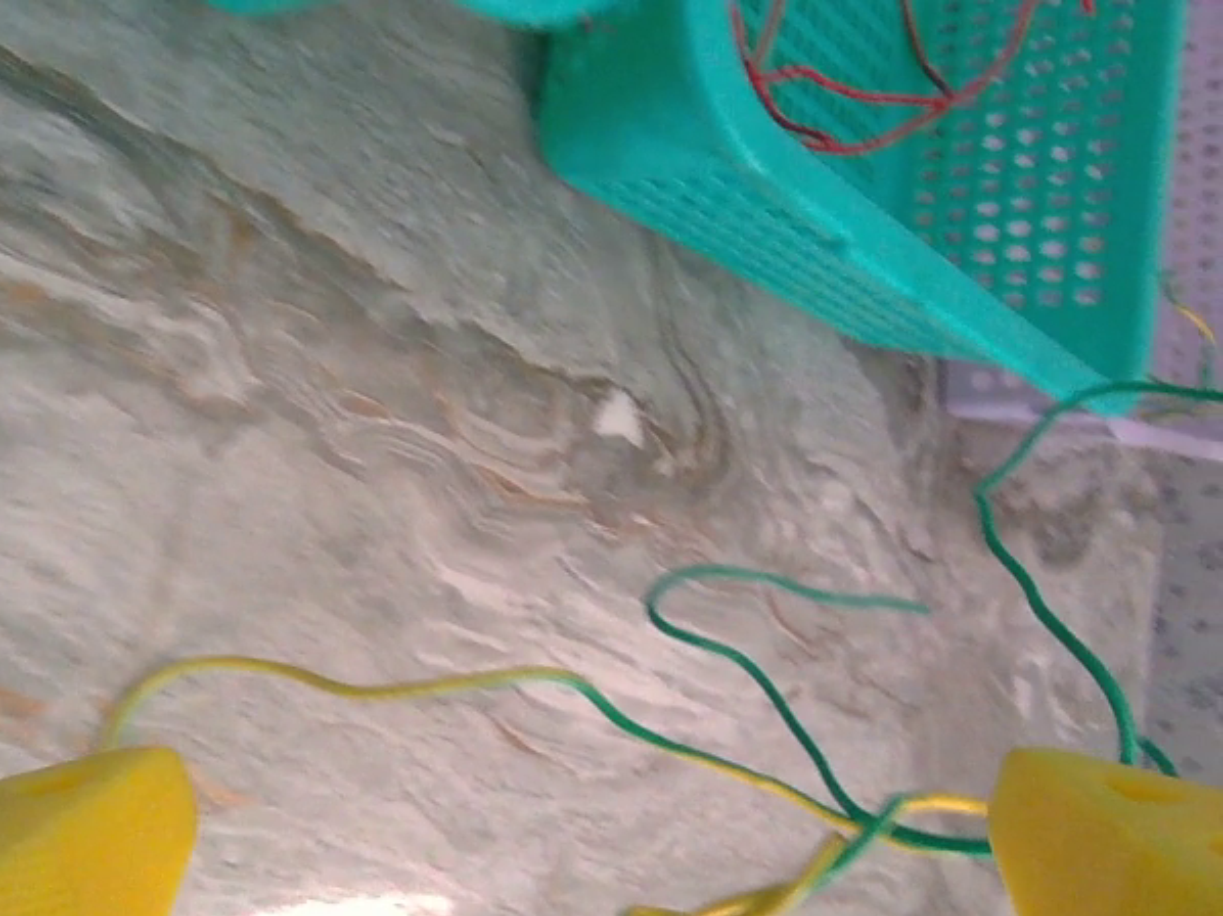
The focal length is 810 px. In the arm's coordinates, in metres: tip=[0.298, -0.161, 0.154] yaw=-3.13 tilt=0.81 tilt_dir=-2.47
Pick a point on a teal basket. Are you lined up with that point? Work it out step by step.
Teal basket: pixel (992, 240)
Going straight down, the gripper lands at: (236, 639)
Offset right in the image ≈ 0.291 m
Offset up in the image ≈ 0.146 m
Image right, in the arm's axes = (cos(yaw), sin(yaw)) = (cos(-3.13), sin(-3.13)) = (-1.000, -0.012)
Image up, in the arm's axes = (-sin(yaw), cos(yaw)) = (0.012, -1.000)
Move = offset right × image right + offset up × image up = 0.291 × (-1.000, -0.012) + 0.146 × (0.012, -1.000) = (-0.289, -0.149) m
Target = tip + move = (0.298, -0.161) + (-0.289, -0.149) = (0.009, -0.310) m
Distance to move = √((-0.289)² + (-0.149)²) = 0.325 m
Lined up (within 0.02 m)? 0.325 ≥ 0.02, so no
